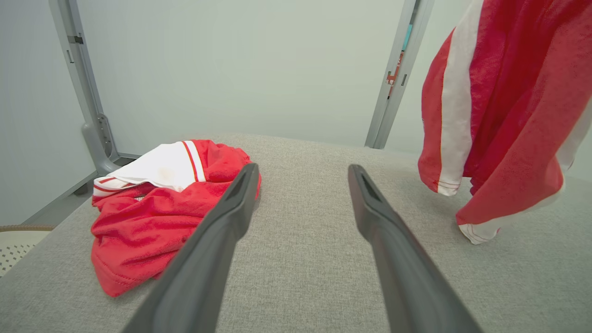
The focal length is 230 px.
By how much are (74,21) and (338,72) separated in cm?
82.7

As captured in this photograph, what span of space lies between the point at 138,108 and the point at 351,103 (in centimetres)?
75.6

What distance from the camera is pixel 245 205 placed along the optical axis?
0.083 m

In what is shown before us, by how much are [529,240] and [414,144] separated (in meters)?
0.556

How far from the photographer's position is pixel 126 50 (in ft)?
2.309

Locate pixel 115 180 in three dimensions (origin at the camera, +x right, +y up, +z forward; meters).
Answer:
(-0.211, -0.024, 0.259)

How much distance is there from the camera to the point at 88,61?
71.7 cm

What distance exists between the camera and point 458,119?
234 mm

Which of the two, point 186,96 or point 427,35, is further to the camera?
point 186,96

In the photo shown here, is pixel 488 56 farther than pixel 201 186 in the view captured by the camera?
No

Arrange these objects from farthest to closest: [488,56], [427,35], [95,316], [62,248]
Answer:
1. [427,35]
2. [62,248]
3. [488,56]
4. [95,316]

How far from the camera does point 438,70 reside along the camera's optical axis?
23.6 centimetres

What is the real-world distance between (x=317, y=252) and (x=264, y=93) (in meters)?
0.612

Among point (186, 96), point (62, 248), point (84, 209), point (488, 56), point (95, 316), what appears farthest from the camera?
point (186, 96)

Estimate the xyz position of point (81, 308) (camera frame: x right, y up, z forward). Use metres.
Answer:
(-0.179, -0.124, 0.176)

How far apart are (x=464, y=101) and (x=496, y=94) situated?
0.028 metres

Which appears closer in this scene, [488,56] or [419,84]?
[488,56]

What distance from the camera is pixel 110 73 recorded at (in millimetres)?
741

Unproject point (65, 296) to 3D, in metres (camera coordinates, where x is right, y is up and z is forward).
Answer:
(-0.199, -0.119, 0.182)

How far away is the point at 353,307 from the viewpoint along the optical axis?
201 mm

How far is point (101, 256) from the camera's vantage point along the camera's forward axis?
19.0cm

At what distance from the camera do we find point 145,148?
879mm

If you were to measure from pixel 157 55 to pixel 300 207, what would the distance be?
0.726 m
